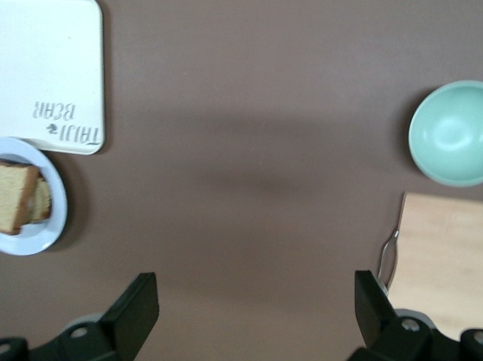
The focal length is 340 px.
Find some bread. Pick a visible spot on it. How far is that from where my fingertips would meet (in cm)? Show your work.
Where the fingertips would meet: at (257, 276), depth ≈ 16.4 cm
Bread: at (18, 177), depth ≈ 55.6 cm
Ahead = object depth − fingertip depth = 55.6 − 16.4 = 39.2 cm
Right of the fingertips ≈ -42.6 cm
Down from the fingertips ≈ -2.2 cm
Distance = √(ahead² + right² + down²) = √(39.2² + (-42.6)² + (-2.2)²) = 57.9 cm
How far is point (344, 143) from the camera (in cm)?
50.9
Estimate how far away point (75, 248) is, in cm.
63.0
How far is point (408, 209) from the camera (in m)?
0.50
